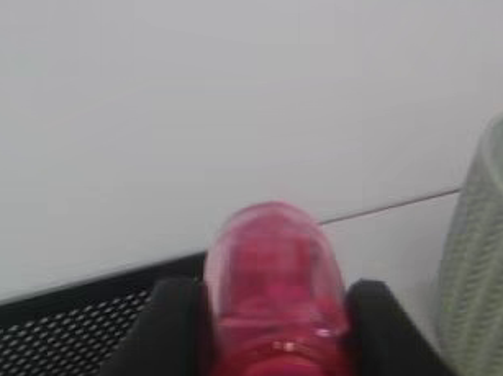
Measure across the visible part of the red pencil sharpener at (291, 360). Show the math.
Actual span ≈ 1.7 cm
Endpoints: (213, 360), (349, 360)
Span in the image = 349 - 213 = 136 px
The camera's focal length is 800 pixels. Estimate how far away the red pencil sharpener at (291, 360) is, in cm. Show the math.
Distance from the camera = focal length · actual span / span in the image = 800 · 1.7 / 136 = 10.0 cm
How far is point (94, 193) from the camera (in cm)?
34.0
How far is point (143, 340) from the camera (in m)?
0.098
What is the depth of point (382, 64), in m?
0.457
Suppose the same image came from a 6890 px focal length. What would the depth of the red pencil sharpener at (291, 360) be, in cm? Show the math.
Distance from the camera = focal length · actual span / span in the image = 6890 · 1.7 / 136 = 86.1 cm
